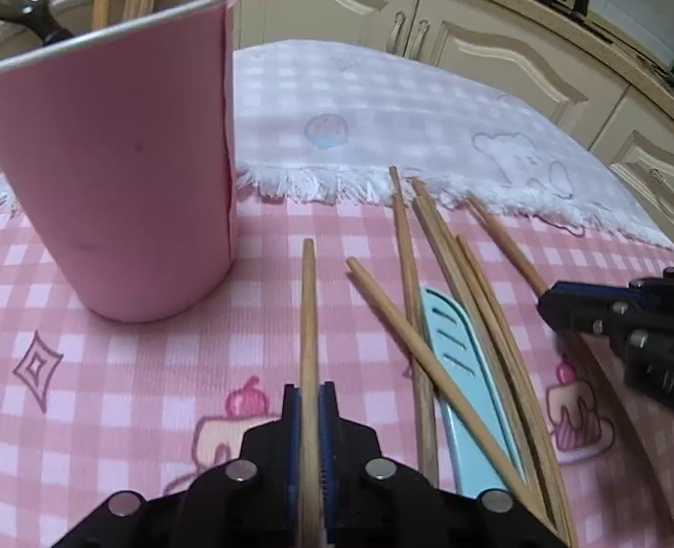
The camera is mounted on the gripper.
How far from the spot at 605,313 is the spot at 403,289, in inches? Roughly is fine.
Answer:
4 in
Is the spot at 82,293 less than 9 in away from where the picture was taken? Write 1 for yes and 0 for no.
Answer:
1
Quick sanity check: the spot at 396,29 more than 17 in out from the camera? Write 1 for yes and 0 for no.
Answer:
1
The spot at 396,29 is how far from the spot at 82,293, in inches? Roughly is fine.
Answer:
28 in
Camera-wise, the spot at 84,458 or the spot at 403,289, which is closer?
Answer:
The spot at 84,458
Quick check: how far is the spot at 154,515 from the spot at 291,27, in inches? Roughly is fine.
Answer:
34 in
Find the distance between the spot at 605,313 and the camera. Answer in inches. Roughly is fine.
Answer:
5 in
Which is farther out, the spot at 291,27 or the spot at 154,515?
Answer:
The spot at 291,27
